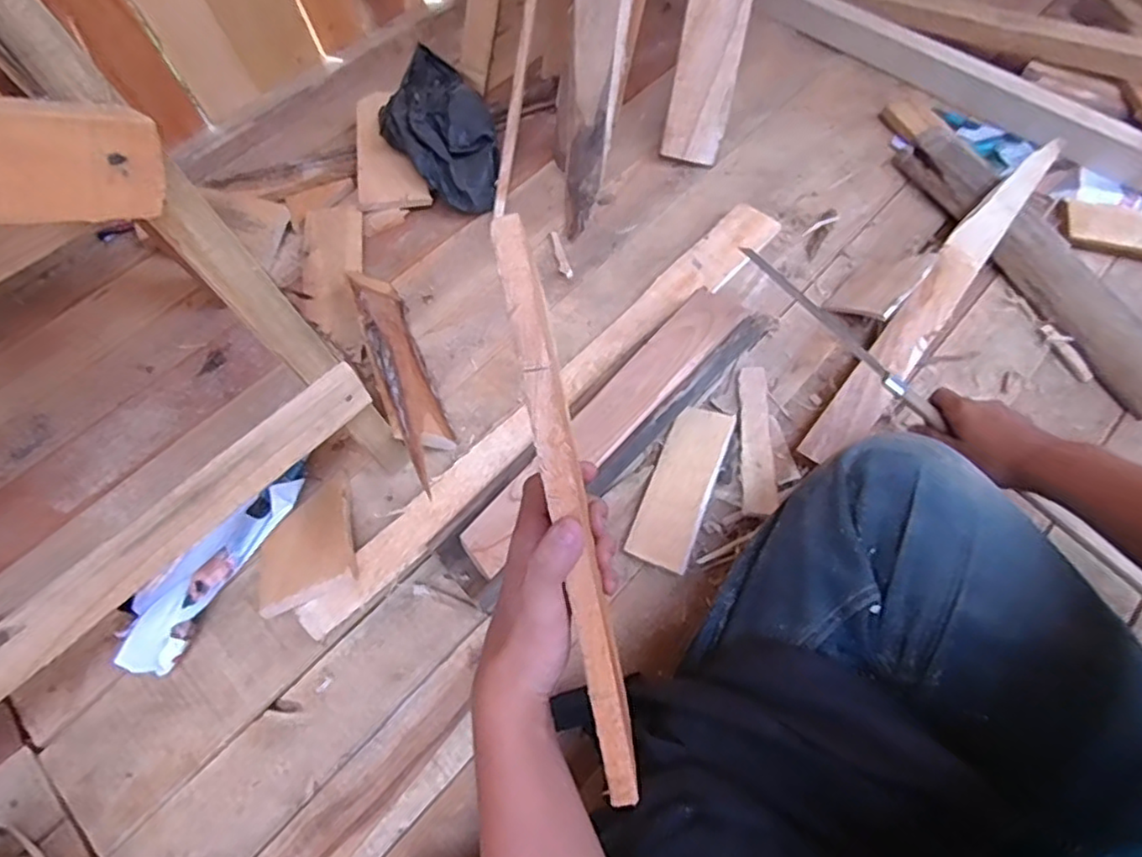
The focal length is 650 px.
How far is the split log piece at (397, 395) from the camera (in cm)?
71.4
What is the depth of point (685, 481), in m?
0.664
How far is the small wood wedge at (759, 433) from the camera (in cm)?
69.3
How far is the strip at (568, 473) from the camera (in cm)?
31.6
